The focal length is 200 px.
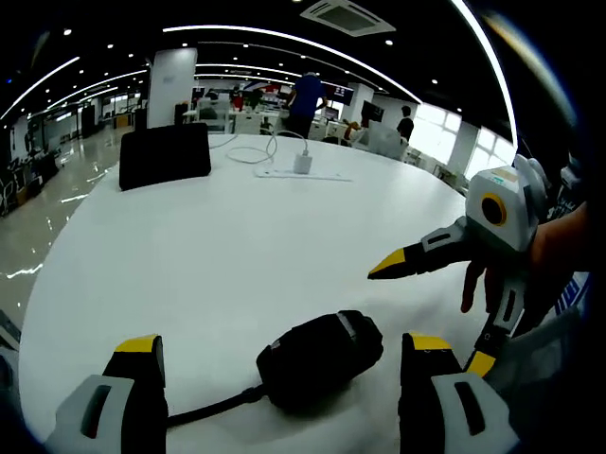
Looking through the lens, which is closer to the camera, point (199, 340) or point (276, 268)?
point (199, 340)

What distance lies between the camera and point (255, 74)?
472.6cm

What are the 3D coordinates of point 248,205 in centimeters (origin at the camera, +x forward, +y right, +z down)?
(35.2, -7.5, -6.1)

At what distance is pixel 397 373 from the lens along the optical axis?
0.504 ft

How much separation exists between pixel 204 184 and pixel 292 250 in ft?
0.837

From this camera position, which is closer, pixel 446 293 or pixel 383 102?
pixel 446 293

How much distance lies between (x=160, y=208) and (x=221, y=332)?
25.2cm

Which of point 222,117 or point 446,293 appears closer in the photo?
point 446,293

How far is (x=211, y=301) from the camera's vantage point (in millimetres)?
192

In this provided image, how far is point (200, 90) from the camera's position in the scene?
13.923 feet

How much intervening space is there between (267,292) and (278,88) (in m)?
6.878

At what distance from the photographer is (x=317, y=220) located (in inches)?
13.97

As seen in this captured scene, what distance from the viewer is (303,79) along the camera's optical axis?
2388 millimetres

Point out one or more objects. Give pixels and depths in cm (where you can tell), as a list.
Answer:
- tape measure (322, 356): 9.5 cm
- dark strap (209, 409)

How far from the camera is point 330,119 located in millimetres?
3578

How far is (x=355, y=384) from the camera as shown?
0.145m

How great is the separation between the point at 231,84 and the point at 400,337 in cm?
709.3

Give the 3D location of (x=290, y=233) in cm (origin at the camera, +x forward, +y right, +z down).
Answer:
(31.0, -0.1, -1.0)
